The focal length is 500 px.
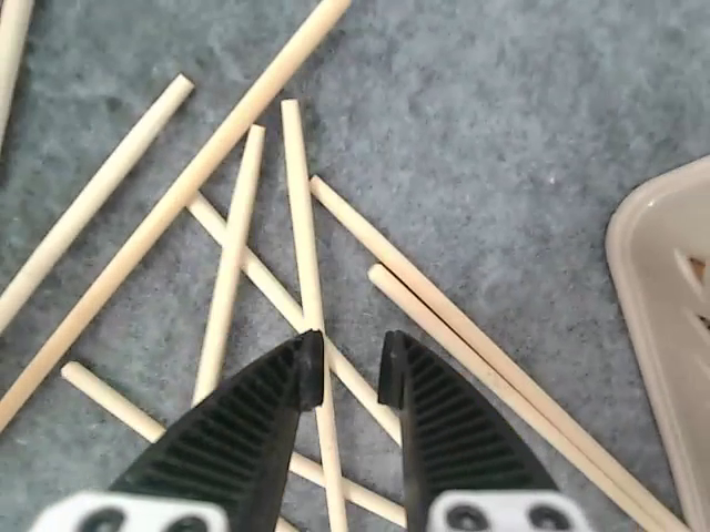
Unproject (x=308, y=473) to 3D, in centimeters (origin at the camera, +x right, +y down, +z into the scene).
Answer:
(-1.9, 6.9, 16.6)

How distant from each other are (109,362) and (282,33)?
10.9 cm

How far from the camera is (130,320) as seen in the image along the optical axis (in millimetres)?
150

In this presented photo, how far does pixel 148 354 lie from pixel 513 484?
115mm

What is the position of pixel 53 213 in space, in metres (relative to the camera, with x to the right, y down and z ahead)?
(-0.087, -0.015, 0.140)

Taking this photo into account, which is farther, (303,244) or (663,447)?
(663,447)

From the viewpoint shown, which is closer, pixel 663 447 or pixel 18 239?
pixel 18 239

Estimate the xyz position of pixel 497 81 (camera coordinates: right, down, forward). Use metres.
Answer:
(0.037, -0.052, 0.139)

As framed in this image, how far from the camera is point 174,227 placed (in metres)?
0.144

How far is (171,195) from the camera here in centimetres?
13.8

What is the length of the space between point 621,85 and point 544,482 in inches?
4.49

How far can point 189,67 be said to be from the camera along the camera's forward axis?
0.434 ft

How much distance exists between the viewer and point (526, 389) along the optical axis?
16.1cm

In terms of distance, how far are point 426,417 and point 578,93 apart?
0.102 metres

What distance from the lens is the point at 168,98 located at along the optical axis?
0.131m

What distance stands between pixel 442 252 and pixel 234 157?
66 mm

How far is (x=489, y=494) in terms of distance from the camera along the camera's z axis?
79mm

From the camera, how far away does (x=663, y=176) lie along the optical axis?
0.488ft

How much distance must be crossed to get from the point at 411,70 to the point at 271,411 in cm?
9.6

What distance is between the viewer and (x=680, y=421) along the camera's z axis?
0.532 ft

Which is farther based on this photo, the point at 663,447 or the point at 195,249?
the point at 663,447
